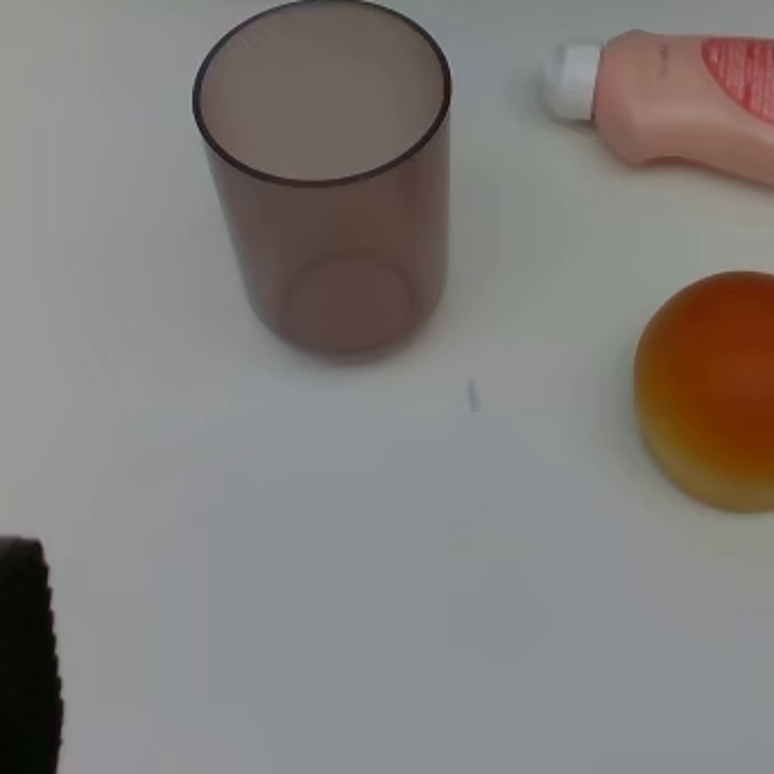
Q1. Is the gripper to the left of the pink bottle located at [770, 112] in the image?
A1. yes

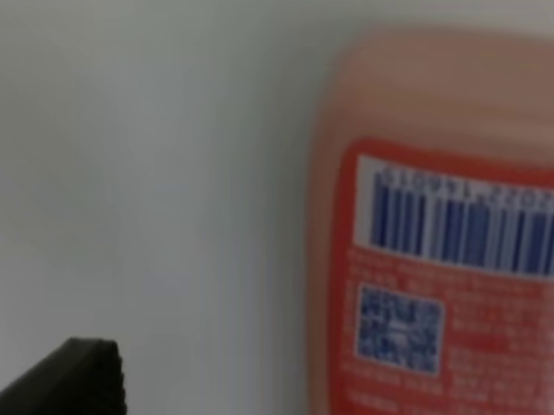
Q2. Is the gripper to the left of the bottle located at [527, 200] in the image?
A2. yes

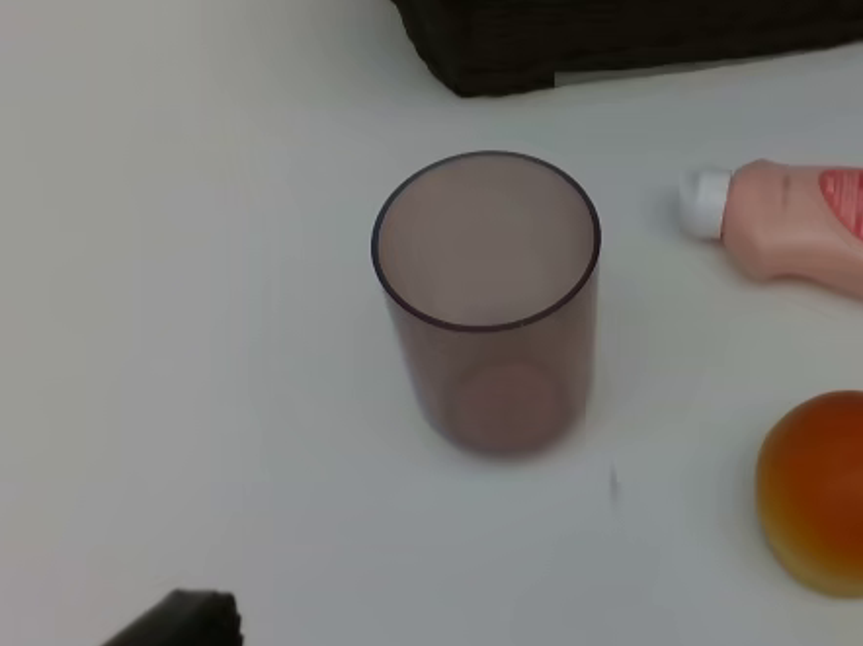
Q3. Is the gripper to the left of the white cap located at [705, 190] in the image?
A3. yes

